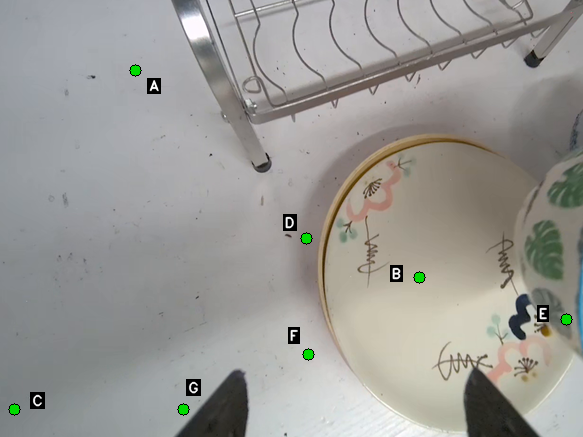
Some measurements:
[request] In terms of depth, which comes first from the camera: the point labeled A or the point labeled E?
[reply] Looking at the point labeled A and the point labeled E, the camera sits closer to the point labeled E.
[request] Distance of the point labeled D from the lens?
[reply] The distance between the lens and the point labeled D is 28.0 cm.
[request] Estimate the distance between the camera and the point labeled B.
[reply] Measured from the camera, the point labeled B is 24.0 cm away.
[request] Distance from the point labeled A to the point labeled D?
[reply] From the point labeled D to the point labeled A it is 22.0 cm.
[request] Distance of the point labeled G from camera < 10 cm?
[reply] No
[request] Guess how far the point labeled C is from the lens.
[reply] Seen from the camera, the point labeled C lies at a depth of 27.4 cm.
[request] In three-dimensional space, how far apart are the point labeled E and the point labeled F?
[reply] The distance separating the point labeled E and the point labeled F is roughly 18.7 cm.
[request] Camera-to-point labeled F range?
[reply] The depth of the point labeled F is 26.1 cm.
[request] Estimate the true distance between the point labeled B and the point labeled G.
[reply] The point labeled G lies at a distance from the point labeled B of about 19.7 cm.
